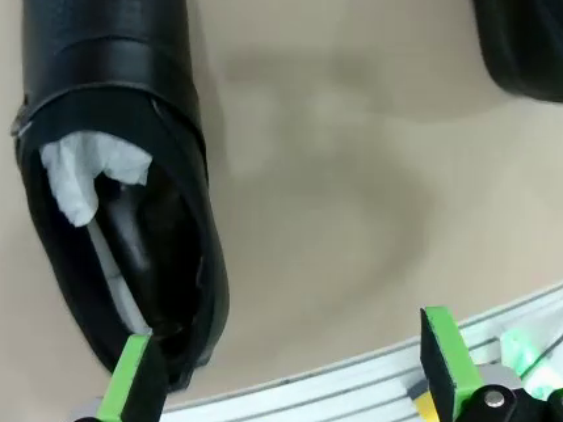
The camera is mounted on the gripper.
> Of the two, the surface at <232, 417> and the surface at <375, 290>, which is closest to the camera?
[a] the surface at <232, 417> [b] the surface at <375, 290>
b
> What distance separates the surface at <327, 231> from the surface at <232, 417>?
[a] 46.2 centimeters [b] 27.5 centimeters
b
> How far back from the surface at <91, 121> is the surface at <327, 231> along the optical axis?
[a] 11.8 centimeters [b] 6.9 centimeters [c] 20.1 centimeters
a
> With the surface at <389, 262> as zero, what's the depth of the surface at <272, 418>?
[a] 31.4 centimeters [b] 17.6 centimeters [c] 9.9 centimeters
b
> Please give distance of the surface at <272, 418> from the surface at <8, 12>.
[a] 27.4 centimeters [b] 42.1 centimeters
b
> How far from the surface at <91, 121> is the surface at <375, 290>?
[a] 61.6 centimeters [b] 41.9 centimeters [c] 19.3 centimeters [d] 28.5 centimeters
c
